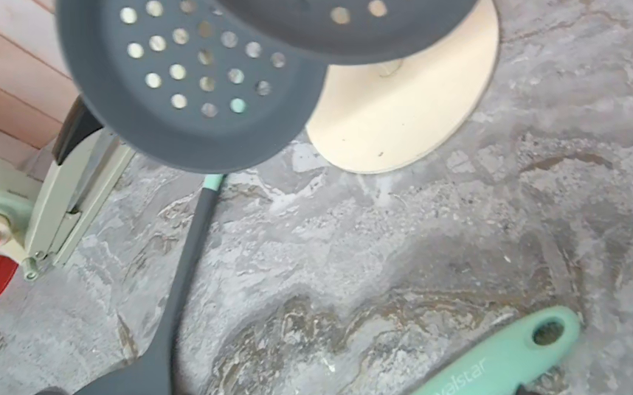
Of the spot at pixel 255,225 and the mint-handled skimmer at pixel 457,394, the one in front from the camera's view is the mint-handled skimmer at pixel 457,394.
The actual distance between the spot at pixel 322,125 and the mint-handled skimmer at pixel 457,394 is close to 0.18 meters.
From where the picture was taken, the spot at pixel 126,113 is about 0.20 meters away.
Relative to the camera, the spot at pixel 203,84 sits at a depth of 0.20 meters.
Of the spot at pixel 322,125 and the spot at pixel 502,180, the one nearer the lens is the spot at pixel 502,180.
